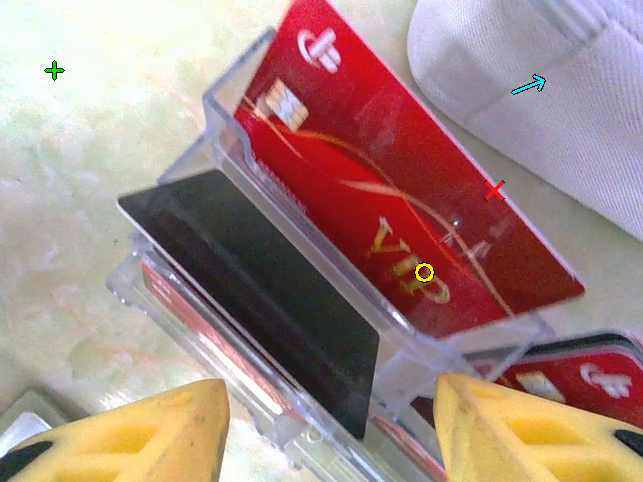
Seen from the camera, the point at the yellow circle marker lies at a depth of 4.1 in.
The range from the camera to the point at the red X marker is 3.2 in.
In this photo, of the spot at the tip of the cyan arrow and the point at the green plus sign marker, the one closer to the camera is the spot at the tip of the cyan arrow.
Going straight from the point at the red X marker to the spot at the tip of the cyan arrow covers 3.2 in.
